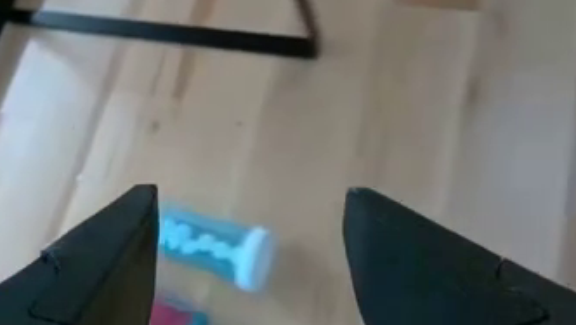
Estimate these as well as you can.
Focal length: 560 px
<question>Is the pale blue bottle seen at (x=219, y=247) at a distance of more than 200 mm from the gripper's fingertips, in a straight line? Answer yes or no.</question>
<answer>no</answer>
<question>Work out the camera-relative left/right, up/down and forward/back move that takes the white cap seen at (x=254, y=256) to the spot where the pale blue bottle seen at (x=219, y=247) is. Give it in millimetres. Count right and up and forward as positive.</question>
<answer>(-14, 1, 9)</answer>
